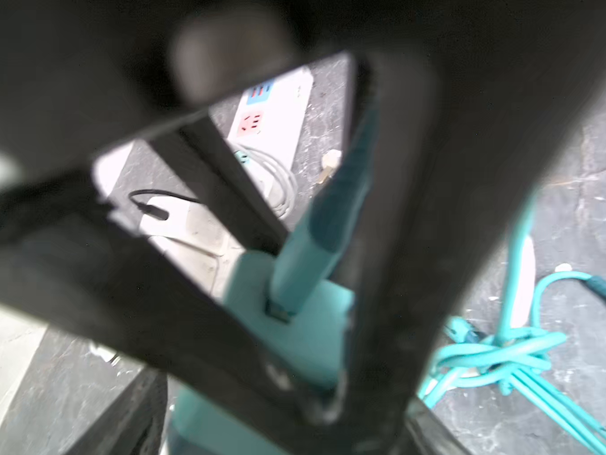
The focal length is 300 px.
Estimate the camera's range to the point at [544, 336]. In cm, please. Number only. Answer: 18.5
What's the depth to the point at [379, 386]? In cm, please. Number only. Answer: 4.3
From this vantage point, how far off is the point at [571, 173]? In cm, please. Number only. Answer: 20.7
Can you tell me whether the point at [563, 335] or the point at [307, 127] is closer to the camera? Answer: point at [563, 335]
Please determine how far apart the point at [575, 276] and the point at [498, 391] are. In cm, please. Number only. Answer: 7.3
